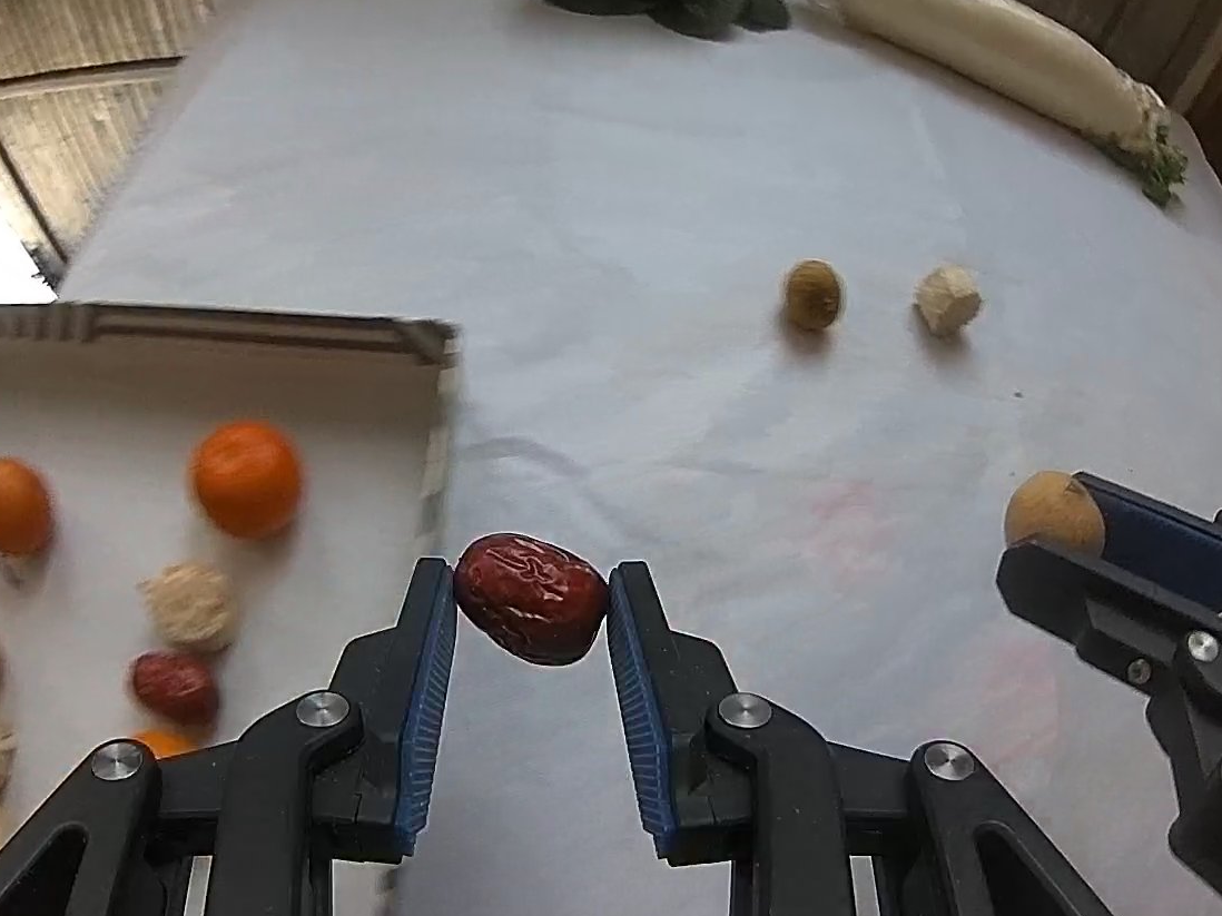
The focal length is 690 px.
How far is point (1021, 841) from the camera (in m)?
0.05
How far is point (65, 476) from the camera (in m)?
0.19
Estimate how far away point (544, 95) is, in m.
0.30
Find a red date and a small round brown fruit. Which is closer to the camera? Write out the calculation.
Red date: at (533, 596), depth ≈ 11.2 cm
Small round brown fruit: at (811, 288), depth ≈ 22.6 cm
Compare the depths: 11.2 < 22.6
Closer: red date
